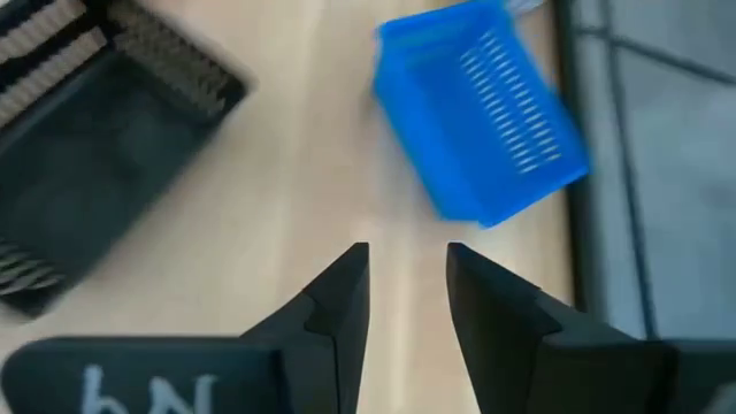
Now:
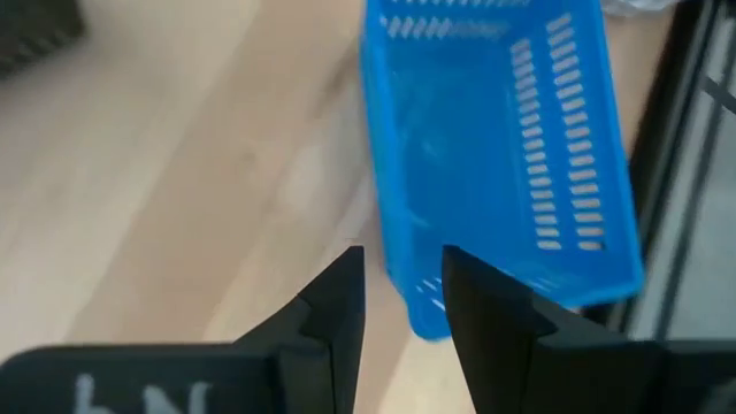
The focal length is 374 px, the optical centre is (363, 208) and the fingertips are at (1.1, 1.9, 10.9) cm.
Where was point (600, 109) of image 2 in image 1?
[529, 76]
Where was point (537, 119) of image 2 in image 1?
[493, 94]
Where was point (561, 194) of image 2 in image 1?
[525, 134]
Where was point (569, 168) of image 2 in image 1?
[524, 116]
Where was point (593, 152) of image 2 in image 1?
[535, 101]
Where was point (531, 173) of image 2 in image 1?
[501, 128]
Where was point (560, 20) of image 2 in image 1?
[487, 32]
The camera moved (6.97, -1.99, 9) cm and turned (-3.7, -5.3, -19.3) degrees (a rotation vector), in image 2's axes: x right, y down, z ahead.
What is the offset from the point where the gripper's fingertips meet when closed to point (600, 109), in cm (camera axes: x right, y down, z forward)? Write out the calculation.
Match in image 1: (529, 76)
Lens distortion: small
Corrected for the turn = (529, 76) rotated by (3.7, 5.3, 19.3) degrees = (618, 115)
Shift in x = 618 − 600 = 18 px
Pixels from centre = 618 − 363 = 255 px
Depth = (focal length × move right − pixels from centre × move ahead) ÷ shift = (374 × 6.97 − 255 × 9) ÷ 18 = (2606.78 − 2295) ÷ 18 = 311.78 ÷ 18 = 17.3 cm
Right of the camera ≈ 11.2 cm
Down from the camera ≈ -4.6 cm
Offset = (right, down, depth) − fingertips = (11.2, -4.6, 17.3) − (1.1, 1.9, 10.9) = (10.1, -6.5, 6.4) cm
Is that point where the fingertips would close? no
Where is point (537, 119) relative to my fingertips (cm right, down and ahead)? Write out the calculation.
Match in image 1: (493, 94)
Lens distortion: small
Corrected for the turn = (493, 94) rotated by (3.7, 5.3, 19.3) degrees = (572, 121)
Shift in x = 572 − 537 = 35 px
Pixels from centre = 572 − 363 = 209 px
Depth = (focal length × move right − pixels from centre × move ahead) ÷ shift = (374 × 6.97 − 209 × 9) ÷ 35 = (2606.78 − 1881) ÷ 35 = 725.78 ÷ 35 = 20.7 cm
Right of the camera = (x − centre x) × depth ÷ focal length = (537 − 363) × 20.7 ÷ 374 = 9.6 cm
Down from the camera = (y − centre y) × depth ÷ focal length = (119 − 208) × 20.7 ÷ 374 = -4.9 cm
Offset = (right, down, depth) − fingertips = (9.6, -4.9, 20.7) − (1.1, 1.9, 10.9) = (8.5, -6.8, 9.8) cm
Is that point where the fingertips would close? no
